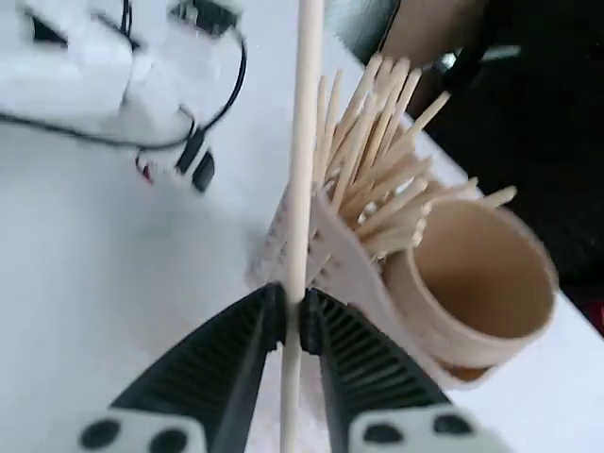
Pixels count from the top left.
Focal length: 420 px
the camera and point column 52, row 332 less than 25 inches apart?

yes

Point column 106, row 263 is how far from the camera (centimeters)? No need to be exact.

32 centimeters.

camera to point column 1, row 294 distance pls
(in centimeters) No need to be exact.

About 29 centimeters from the camera.

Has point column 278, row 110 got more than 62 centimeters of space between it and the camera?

no

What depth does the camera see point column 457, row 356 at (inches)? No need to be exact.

It's roughly 7 inches from the lens.

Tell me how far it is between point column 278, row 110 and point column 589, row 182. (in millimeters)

That's roughly 465 millimeters.

